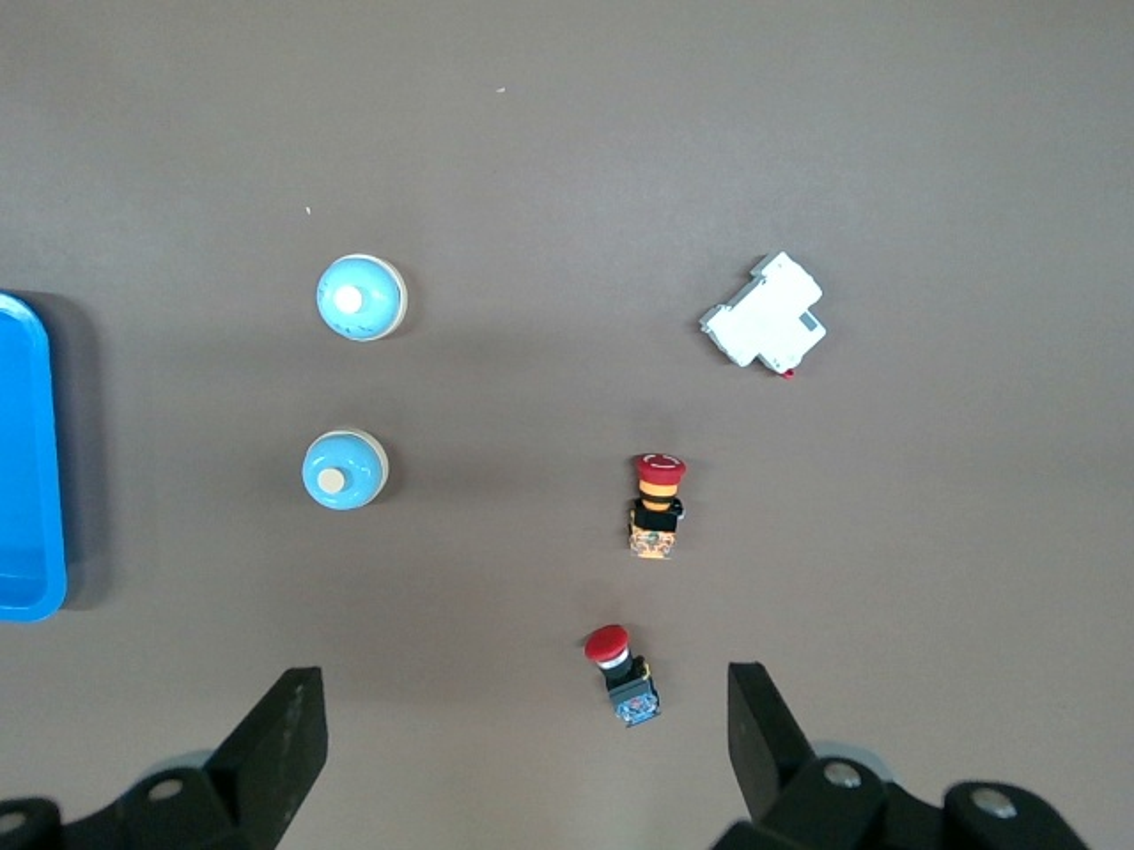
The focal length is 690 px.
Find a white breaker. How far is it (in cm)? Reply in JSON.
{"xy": [768, 314], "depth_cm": 48.8}
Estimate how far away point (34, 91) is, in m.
0.493
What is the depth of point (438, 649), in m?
0.583
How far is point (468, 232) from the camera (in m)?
0.511
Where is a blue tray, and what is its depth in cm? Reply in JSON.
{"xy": [27, 532], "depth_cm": 56.2}
